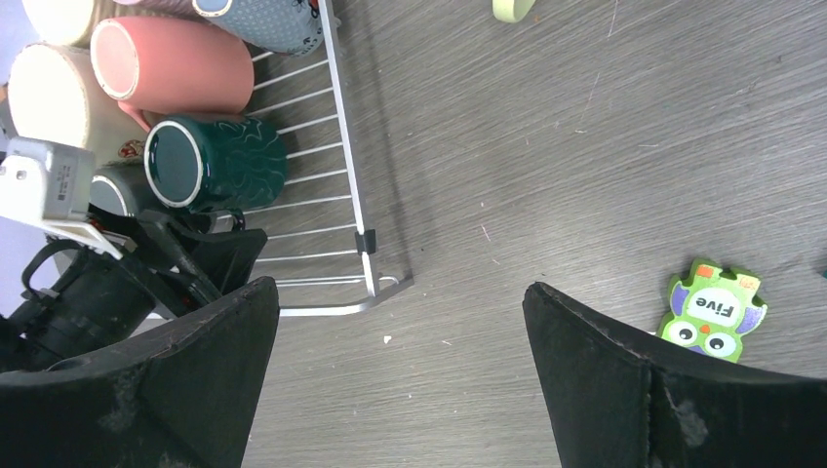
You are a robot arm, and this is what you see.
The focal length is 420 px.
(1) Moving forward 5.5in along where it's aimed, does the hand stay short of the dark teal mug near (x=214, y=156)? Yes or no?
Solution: yes
